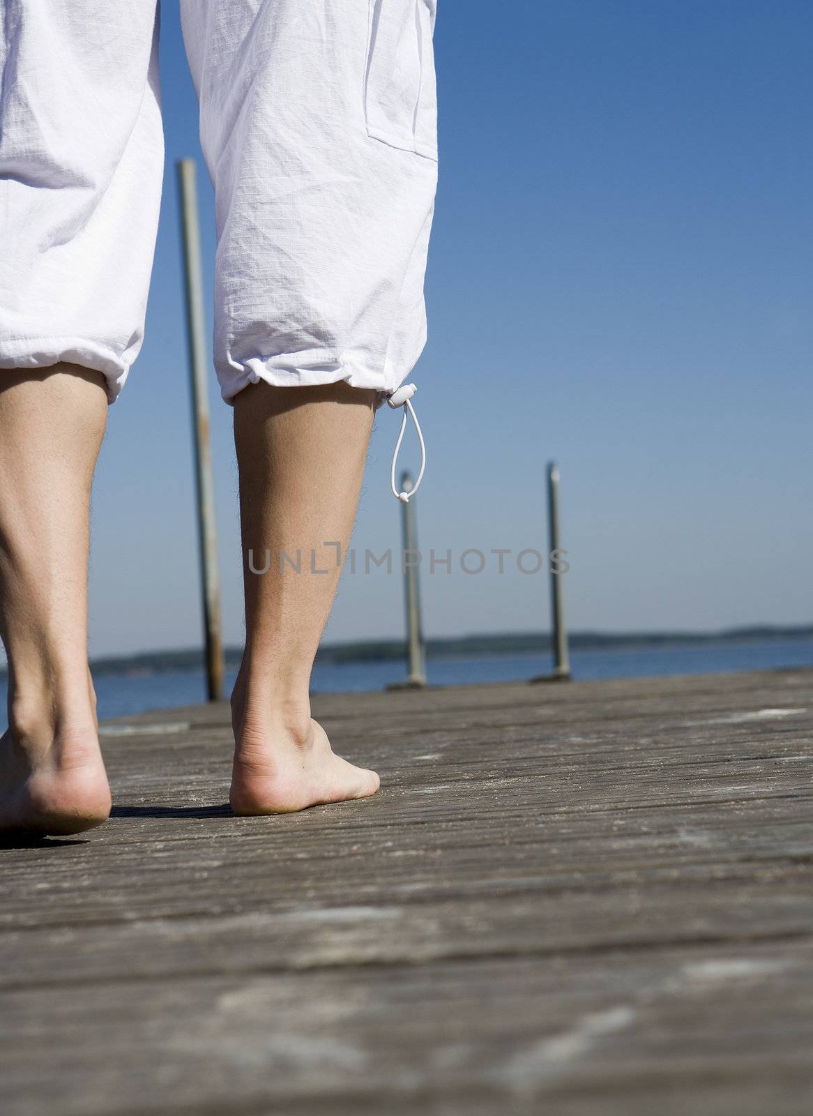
### Estimate the camera's range to the mooring pole @ (200, 427).
428 cm

### i need the depth for the white drawstring cord @ (407, 405)
146 cm

### What's the depth to the surface at (294, 662)?
136 cm

### distance from camera to the surface at (54, 372)?
129 cm

